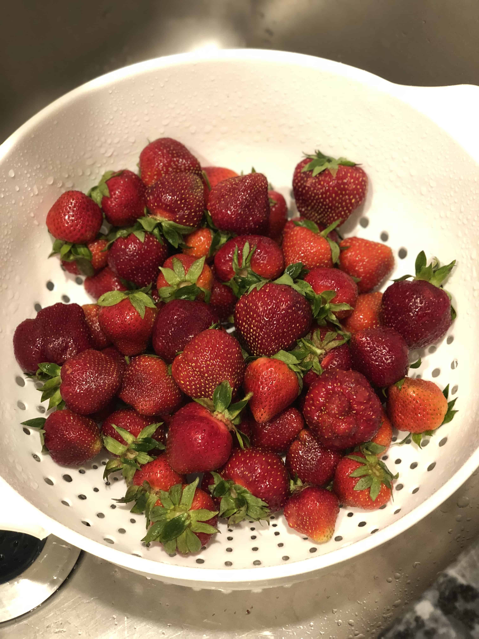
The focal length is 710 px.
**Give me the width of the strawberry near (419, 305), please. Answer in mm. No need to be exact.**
39 millimetres

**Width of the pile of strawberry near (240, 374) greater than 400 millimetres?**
nope

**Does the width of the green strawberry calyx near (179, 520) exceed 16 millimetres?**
yep

